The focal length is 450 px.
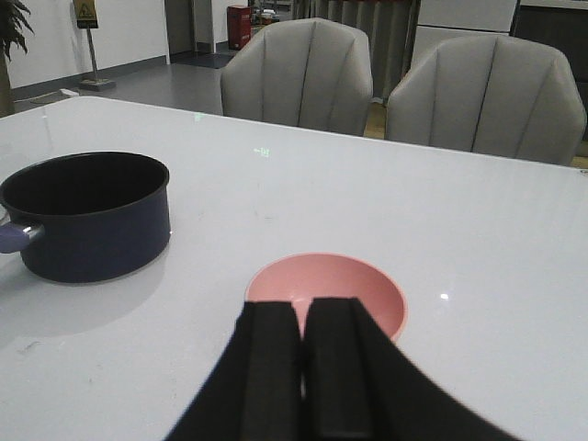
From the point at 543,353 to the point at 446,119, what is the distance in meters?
0.963

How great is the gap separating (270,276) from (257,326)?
314mm

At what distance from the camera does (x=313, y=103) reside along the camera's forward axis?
1.435 meters

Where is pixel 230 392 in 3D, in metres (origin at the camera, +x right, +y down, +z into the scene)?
(-0.011, 0.032, 0.080)

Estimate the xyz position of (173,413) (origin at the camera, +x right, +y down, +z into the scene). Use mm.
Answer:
(-89, 153, 342)

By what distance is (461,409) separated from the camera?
0.230 feet

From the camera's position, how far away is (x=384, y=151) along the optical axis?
2.830ft

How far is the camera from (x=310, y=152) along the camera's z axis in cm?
84.0

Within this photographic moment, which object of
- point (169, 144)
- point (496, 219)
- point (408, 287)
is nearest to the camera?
point (408, 287)

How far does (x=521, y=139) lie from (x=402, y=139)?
299mm

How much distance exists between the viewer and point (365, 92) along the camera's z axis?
1271mm

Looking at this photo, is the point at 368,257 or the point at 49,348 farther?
the point at 368,257

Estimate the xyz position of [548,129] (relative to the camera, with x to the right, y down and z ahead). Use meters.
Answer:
(0.634, -0.200, 1.128)

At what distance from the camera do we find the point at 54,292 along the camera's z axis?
1.503 feet

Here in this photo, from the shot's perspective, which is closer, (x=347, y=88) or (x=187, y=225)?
(x=187, y=225)

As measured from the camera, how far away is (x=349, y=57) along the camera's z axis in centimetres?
133.4

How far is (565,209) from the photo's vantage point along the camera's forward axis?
66.8cm

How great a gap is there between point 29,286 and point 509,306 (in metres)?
0.490

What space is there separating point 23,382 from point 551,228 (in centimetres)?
62.8

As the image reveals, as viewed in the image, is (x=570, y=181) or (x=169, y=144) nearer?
(x=570, y=181)

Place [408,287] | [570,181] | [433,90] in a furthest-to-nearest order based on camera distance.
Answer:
[433,90] > [570,181] > [408,287]

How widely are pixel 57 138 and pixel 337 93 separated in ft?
2.625

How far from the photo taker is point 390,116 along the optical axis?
123.7cm
